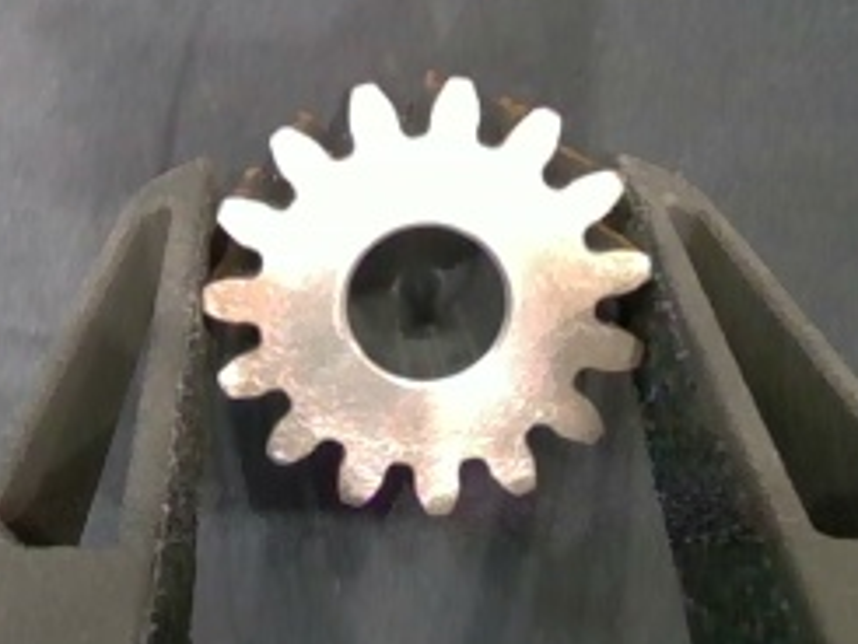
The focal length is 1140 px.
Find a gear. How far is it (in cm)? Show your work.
Pixel: (432, 194)
Endpoints: (401, 463), (456, 79)
Span in pixels = √((456 - 401)² + (463 - 79)²) = 388 px
Real span ≈ 3.7 cm
Distance = focal length × real span / span in pixels = 1140 × 3.7 / 388 = 10.9 cm
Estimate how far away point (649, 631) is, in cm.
13.6
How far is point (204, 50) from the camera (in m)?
0.124
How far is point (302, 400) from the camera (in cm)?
10.9
